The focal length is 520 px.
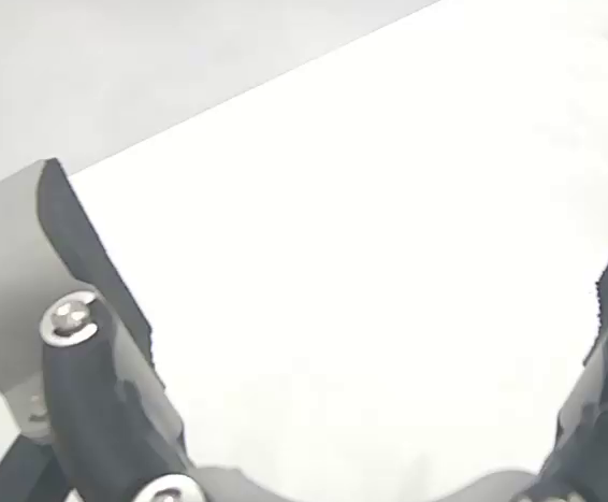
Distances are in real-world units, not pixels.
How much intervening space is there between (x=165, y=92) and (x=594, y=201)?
1.135 m

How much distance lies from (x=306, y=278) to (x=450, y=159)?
174mm

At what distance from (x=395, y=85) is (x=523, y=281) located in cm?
21.4

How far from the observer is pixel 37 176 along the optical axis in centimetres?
10.6

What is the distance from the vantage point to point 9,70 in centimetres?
127.0

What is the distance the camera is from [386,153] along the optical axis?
1.317 feet

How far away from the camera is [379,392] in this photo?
0.290 meters

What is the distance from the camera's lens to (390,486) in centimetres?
26.3

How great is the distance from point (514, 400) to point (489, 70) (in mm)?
347

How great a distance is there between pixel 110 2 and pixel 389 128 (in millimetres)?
1399

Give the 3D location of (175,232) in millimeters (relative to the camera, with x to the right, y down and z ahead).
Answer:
(-78, -12, 327)

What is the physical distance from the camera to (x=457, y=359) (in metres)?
0.310

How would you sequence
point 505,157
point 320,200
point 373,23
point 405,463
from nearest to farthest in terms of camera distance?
point 405,463
point 320,200
point 505,157
point 373,23

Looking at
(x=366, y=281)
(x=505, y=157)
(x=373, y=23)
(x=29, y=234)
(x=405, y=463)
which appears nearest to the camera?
(x=29, y=234)

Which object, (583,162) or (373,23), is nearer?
(583,162)

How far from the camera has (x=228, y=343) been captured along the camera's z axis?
292 millimetres

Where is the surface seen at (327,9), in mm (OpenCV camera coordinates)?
(72, -816, 1657)

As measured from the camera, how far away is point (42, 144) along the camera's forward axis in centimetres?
115.7

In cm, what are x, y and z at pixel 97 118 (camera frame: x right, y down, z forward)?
(-48.3, -30.9, 122.3)

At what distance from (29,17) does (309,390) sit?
1.522 m

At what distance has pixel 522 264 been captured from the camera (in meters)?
0.361

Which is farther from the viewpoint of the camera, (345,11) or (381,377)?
(345,11)

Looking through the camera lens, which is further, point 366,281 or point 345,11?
point 345,11
